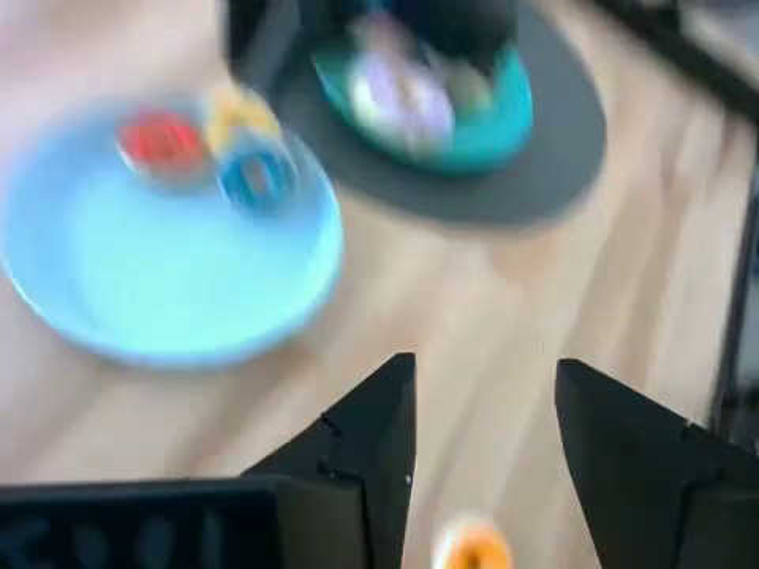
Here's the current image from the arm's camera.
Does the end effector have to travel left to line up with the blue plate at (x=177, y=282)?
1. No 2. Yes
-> 2
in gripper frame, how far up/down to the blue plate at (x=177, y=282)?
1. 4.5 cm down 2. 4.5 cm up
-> 1
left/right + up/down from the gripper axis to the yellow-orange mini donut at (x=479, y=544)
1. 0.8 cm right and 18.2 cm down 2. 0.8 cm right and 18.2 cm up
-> 1
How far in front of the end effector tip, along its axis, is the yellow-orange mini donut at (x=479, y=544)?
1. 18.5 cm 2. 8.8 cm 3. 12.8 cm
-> 3
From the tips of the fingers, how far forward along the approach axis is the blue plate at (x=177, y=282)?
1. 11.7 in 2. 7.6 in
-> 2
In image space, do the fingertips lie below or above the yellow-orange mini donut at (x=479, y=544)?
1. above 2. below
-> 1
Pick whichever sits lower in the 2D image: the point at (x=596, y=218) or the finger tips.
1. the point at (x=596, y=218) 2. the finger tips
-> 2
